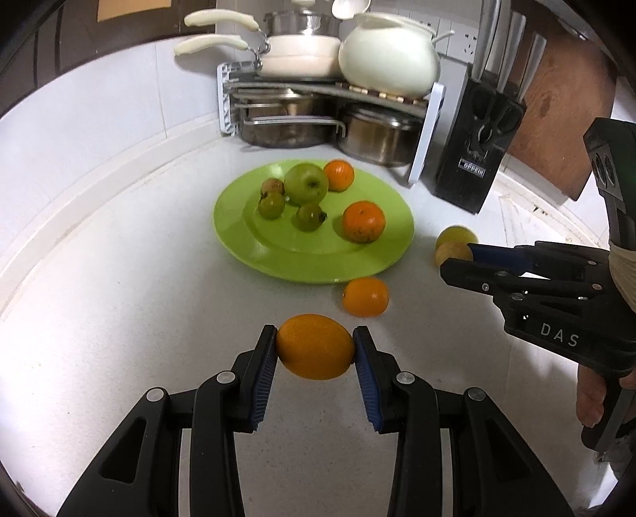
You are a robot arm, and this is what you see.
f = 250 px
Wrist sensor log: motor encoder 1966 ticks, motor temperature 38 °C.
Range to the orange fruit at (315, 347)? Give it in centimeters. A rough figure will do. 10cm
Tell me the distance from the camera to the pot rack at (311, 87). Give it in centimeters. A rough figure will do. 30cm
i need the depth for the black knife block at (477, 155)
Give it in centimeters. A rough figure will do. 27cm
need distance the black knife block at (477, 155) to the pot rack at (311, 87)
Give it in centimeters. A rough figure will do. 26cm
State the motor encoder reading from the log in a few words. 1966 ticks
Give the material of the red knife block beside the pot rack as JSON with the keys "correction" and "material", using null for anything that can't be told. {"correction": "The knife block is black, not red.", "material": null}
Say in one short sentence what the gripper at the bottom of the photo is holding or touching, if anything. It is holding an orange-coloured fruit between its two jaws.
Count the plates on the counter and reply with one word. One
